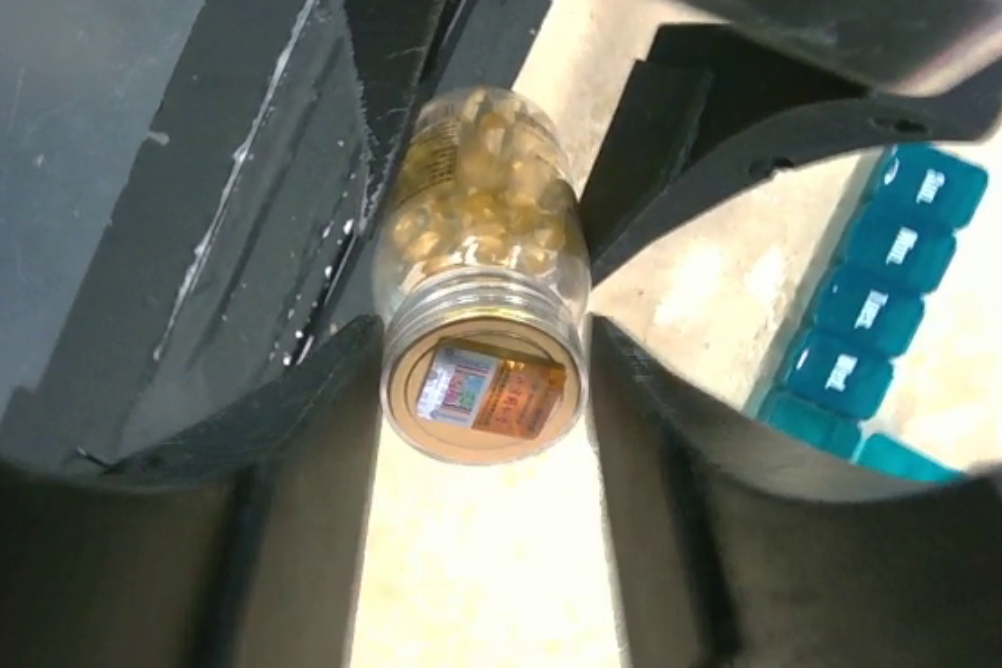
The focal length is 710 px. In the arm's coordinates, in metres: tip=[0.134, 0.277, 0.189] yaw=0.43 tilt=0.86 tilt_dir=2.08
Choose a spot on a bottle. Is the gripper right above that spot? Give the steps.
Bottle: pixel (482, 257)
Spot straight below the gripper: (484, 331)
Gap right in the image ≈ 0.000 m
Gap up in the image ≈ 0.015 m
Image right, in the arm's axes = (cos(yaw), sin(yaw)) = (cos(0.43), sin(0.43)) = (0.909, 0.417)
Image up, in the arm's axes = (-sin(yaw), cos(yaw)) = (-0.417, 0.909)
Move = gap right · image right + gap up · image up = 0.000 · (0.909, 0.417) + 0.015 · (-0.417, 0.909) = (-0.006, 0.014) m
Target = tip + move = (0.134, 0.277) + (-0.006, 0.014) = (0.128, 0.291) m
Length of the move = √((-0.006)² + 0.014²) = 0.015 m
Lined up (within 0.02 m)? 0.015 < 0.02, so yes
